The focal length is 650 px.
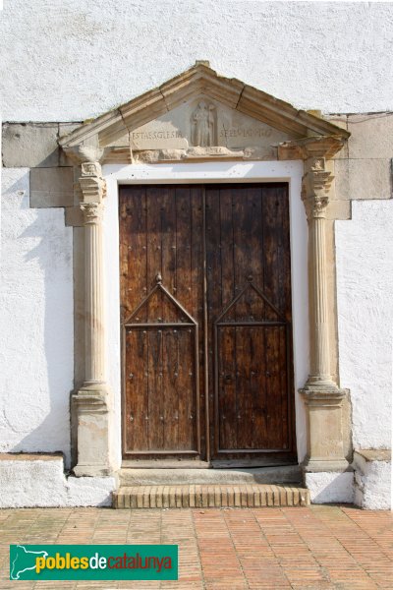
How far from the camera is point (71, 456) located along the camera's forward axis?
5965 millimetres

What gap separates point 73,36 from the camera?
20.4 feet

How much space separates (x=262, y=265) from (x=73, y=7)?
3.05 m

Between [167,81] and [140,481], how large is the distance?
3662 millimetres

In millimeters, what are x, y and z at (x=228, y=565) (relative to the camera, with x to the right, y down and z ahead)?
(211, 1792, 4328)

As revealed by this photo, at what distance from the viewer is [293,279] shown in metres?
6.15

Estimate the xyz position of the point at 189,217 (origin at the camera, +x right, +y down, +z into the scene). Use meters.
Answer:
(-0.07, -0.74, 6.27)

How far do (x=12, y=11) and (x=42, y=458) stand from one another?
417 centimetres

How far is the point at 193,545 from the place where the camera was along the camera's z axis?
185 inches

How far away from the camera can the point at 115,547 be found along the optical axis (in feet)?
15.0

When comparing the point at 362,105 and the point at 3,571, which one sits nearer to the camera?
the point at 3,571

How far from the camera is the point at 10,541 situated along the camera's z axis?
189 inches

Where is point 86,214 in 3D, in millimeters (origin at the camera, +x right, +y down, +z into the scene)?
(-1000, -731, 5965)

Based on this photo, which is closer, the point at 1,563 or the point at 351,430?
the point at 1,563

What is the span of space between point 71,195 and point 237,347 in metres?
2.12

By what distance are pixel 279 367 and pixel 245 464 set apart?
3.15 feet

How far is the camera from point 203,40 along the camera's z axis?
245 inches

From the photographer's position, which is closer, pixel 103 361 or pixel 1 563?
pixel 1 563

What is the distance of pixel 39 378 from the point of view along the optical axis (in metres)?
6.01

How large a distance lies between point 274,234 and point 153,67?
6.41 feet

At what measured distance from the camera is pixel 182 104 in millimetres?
6168
